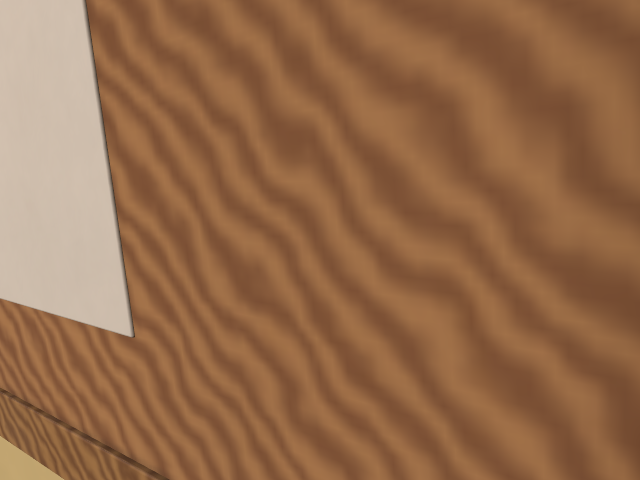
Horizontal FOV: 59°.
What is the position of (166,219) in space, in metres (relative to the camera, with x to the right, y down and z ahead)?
(-0.082, -0.011, 0.301)

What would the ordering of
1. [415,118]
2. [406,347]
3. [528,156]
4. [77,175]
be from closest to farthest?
[528,156]
[415,118]
[406,347]
[77,175]

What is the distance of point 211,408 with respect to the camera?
12.13 inches

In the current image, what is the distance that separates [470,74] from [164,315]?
21.7 cm

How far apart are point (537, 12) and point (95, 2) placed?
9.47 inches

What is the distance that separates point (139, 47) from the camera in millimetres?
288

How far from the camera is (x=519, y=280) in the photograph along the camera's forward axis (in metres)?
0.183

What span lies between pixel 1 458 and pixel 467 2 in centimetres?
85.5

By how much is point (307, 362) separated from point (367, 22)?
14.4 cm

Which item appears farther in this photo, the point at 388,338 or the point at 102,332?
the point at 102,332

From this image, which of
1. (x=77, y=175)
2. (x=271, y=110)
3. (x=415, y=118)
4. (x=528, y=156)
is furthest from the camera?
(x=77, y=175)

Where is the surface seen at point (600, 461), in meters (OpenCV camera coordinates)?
(0.088, 0.070, 0.177)

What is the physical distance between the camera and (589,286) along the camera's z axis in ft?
0.556

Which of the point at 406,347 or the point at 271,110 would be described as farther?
the point at 271,110

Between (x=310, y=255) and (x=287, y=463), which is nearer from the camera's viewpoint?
(x=310, y=255)

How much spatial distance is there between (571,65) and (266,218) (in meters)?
0.138

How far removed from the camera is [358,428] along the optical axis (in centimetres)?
24.1

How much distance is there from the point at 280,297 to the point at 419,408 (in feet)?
0.257

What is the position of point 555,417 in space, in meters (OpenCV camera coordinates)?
(0.077, 0.058, 0.184)

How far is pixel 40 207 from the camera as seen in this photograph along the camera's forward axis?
390mm

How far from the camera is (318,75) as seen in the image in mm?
219

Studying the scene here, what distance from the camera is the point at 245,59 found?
242 mm

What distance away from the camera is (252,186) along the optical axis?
254mm
